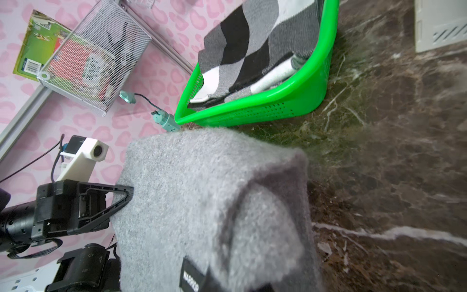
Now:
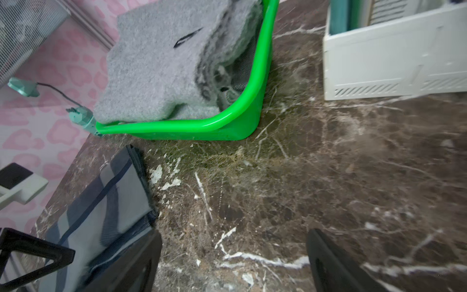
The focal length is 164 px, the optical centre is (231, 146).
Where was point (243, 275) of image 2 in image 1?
[318, 244]
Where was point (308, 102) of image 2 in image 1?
[391, 60]
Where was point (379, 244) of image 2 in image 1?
out of view
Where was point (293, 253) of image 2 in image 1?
[382, 223]
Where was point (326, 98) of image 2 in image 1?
[419, 49]
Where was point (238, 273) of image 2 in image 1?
[314, 242]
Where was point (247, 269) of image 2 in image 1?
[322, 238]
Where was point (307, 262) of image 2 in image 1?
[404, 233]
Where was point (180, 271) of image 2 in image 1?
hidden
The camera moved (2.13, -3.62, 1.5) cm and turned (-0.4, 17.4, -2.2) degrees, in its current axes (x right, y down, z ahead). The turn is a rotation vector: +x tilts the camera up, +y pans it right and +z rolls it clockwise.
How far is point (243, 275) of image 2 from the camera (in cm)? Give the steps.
In image 1: (318, 244)
Lens distortion: small, but non-square pixels can throw off triangulation
Estimated depth: about 19.1 cm
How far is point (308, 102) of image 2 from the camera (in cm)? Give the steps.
In image 1: (391, 60)
Lens distortion: small, but non-square pixels can throw off triangulation
Estimated depth: about 24.8 cm
